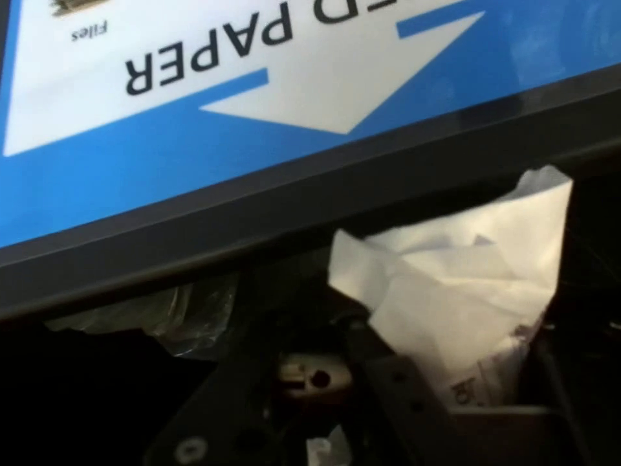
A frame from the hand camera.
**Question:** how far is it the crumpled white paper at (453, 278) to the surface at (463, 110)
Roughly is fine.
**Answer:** They're about 5 cm apart.

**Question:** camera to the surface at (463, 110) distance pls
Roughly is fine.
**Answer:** Looks like 14 cm.

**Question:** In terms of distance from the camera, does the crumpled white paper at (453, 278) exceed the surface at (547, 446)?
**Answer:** yes

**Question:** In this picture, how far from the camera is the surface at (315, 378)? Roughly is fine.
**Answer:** 12 cm from the camera.

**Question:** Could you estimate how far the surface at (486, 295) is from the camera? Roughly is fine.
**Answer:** Looks like 12 cm.

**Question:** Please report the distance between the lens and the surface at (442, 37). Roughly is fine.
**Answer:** Roughly 15 cm from the viewpoint.

